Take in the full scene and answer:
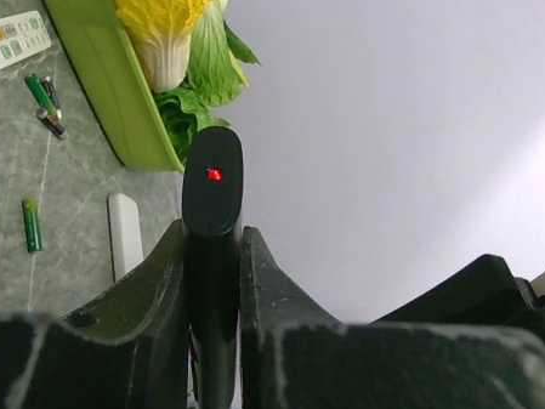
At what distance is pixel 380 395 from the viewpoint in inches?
1.27

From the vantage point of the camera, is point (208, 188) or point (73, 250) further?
point (73, 250)

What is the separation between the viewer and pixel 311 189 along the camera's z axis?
86.0 cm

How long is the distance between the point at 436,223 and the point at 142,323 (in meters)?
0.82

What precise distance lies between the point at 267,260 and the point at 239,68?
0.65 metres

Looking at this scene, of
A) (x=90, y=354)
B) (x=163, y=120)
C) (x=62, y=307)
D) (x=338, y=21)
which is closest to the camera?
(x=90, y=354)

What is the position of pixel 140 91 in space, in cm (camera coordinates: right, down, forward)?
(-14.7, -12.5, 51.2)

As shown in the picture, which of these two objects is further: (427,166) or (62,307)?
(427,166)

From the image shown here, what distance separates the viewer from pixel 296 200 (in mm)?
860

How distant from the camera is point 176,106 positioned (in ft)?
1.93

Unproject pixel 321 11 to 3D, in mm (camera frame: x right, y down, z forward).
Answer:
(92, -368, 892)

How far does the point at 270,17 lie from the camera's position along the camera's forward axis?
89.9cm

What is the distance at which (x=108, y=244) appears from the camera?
51.6 centimetres

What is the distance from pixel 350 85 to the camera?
0.87m

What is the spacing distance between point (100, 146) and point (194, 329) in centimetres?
47.4

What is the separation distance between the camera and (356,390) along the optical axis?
3.2 centimetres

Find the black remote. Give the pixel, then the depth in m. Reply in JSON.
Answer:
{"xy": [213, 186], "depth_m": 0.114}

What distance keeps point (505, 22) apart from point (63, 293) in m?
0.86
